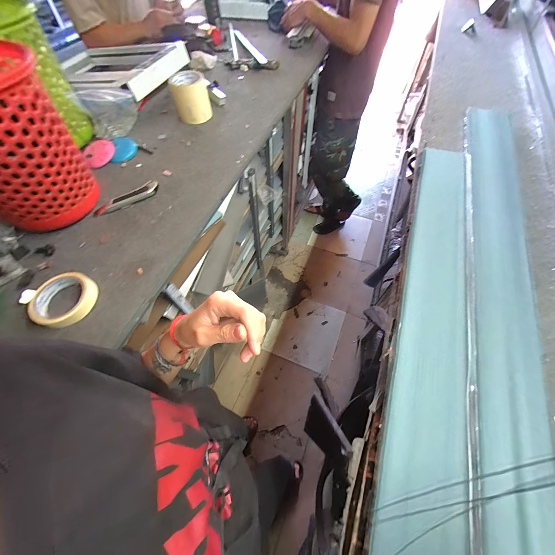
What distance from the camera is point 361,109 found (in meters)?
1.094

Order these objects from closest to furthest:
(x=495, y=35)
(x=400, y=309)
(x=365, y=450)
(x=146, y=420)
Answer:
(x=146, y=420) → (x=365, y=450) → (x=400, y=309) → (x=495, y=35)

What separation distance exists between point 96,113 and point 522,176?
1.192 metres

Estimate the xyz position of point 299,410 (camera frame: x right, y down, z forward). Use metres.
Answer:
(0.109, 0.666, 1.206)

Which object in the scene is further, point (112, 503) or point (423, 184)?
point (423, 184)

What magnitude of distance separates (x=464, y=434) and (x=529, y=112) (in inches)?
42.99

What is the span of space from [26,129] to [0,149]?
0.151ft

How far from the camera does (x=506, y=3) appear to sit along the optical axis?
126.0cm

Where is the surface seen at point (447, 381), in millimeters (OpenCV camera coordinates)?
(300, 183, 426)

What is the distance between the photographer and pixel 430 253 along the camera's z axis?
0.557 m

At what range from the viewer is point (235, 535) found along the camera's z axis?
366mm

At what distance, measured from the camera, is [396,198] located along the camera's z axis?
1.653 meters

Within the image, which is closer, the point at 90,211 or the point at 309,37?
the point at 90,211

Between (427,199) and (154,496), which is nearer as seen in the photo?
(154,496)

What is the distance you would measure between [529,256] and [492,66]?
3.299 feet

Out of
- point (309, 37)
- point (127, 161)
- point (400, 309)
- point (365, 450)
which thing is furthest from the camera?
point (309, 37)

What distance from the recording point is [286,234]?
4.773 ft

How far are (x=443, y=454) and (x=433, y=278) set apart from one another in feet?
1.052

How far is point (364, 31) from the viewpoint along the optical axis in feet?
2.686

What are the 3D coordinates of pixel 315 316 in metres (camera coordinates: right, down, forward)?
(0.224, 0.233, 1.443)

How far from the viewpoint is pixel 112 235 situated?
0.505 meters

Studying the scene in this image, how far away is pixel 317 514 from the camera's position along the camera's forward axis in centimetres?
69.2

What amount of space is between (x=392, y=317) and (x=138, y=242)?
552 millimetres
